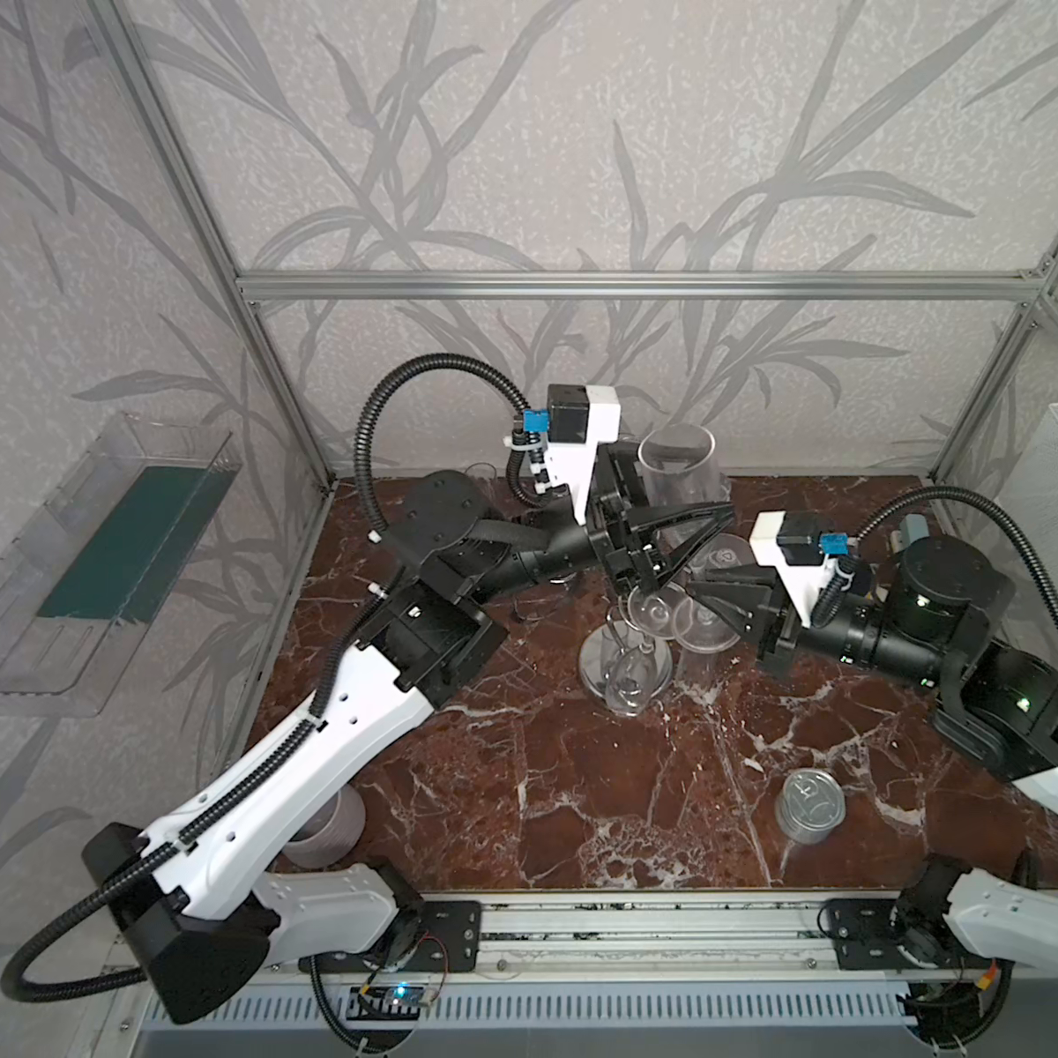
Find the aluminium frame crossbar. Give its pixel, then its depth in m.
(250, 286), 0.959 m
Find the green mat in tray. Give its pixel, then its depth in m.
(135, 555), 0.642 m
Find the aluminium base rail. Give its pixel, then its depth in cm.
(629, 964), 74.2 cm
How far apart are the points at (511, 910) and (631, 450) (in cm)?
60.7
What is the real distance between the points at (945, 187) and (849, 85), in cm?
20.4
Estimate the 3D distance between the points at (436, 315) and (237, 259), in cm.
28.4
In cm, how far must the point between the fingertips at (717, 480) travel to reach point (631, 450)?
7.0
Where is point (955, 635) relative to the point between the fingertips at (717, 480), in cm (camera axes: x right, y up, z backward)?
15.6, -10.8, 3.9
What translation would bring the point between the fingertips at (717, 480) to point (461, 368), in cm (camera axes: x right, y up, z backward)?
-17.6, 6.8, 6.6
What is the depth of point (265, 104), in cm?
79.9
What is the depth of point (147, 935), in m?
0.365
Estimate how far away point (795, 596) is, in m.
0.487
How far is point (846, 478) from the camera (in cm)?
124.9
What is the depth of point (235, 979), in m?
0.437
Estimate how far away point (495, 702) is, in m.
0.944
